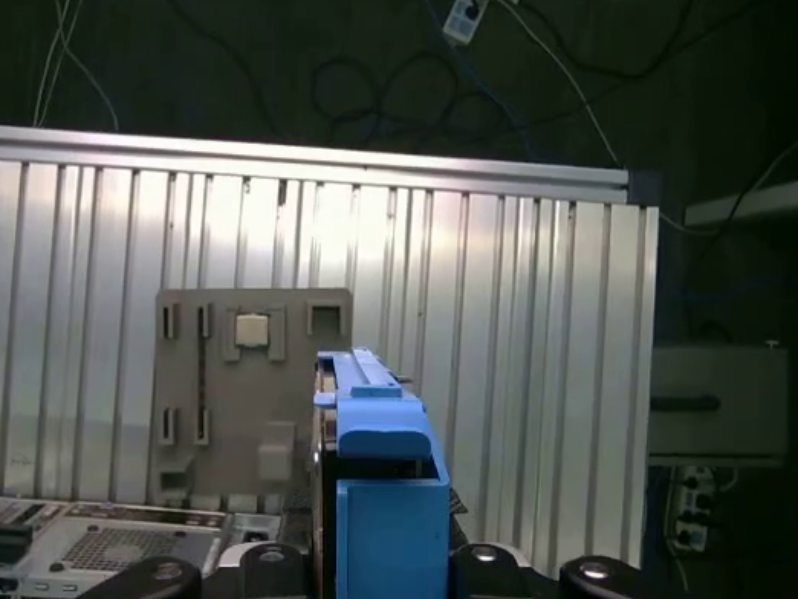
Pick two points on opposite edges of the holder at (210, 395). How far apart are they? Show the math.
Actual size ≈ 23.5 cm
Edges: (241, 508), (256, 289)
Apparent size = sqrt((256 - 241)^2 + (508 - 289)^2) = 220 px
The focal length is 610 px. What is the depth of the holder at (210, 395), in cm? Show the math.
Distance = focal length * actual size / apparent size = 610 * 23.5 / 220 = 65.2 cm
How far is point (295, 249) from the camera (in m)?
0.656
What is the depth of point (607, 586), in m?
0.110
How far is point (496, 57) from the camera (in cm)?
151.4
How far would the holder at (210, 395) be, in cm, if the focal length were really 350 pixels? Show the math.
Distance = focal length * actual size / apparent size = 350 * 23.5 / 220 = 37.4 cm
